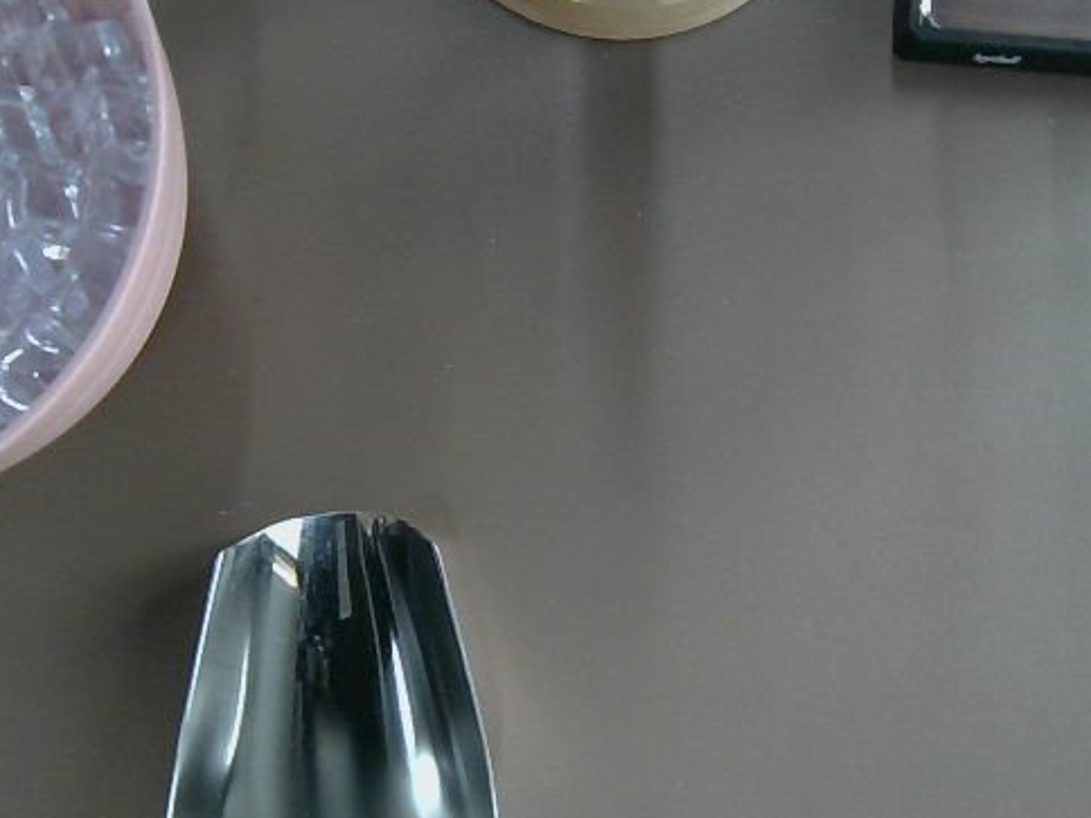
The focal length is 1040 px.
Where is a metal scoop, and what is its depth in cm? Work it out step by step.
Location: (334, 807)
Edge pixels: (176, 755), (494, 806)
Apparent span = √((494 − 176)² + (806 − 755)²) = 322 px
Physical span ≈ 9.6 cm
Depth = focal length × physical span / apparent span = 1040 × 9.6 / 322 = 31.0 cm
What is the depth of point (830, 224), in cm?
35.8
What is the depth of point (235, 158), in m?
0.348
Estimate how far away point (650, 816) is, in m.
0.349
